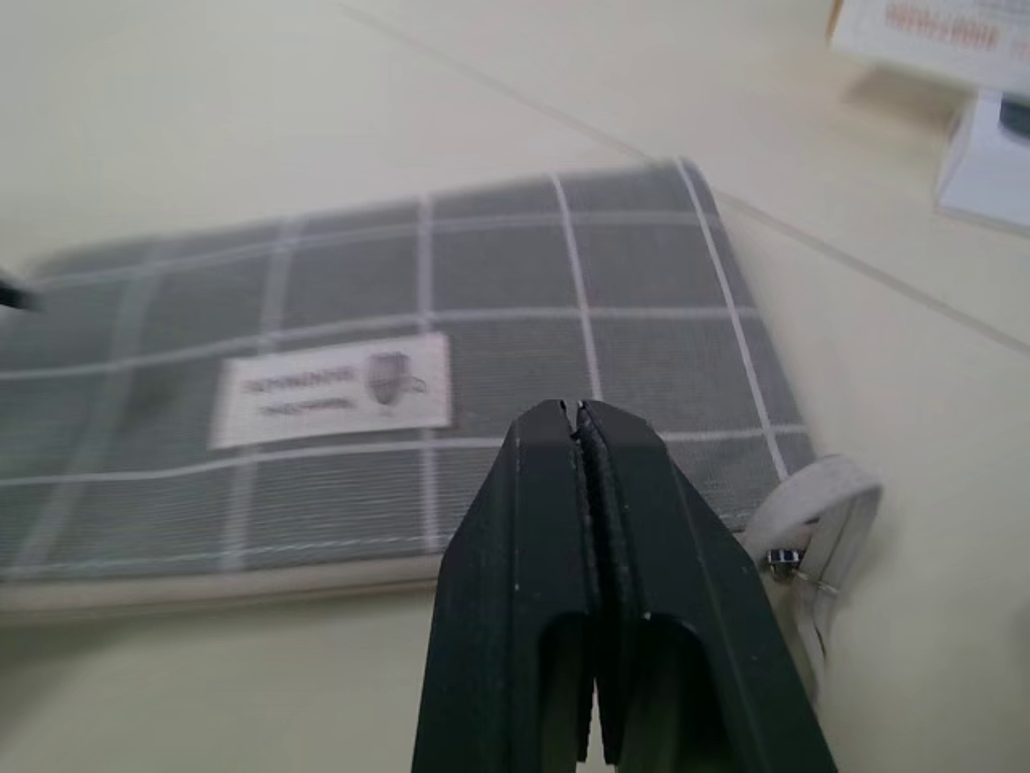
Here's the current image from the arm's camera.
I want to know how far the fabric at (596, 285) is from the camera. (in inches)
~6.7 in
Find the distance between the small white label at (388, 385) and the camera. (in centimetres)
~16.6 cm
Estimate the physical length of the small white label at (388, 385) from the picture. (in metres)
~0.061 m
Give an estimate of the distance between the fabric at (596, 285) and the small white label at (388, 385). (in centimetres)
~6.1 cm
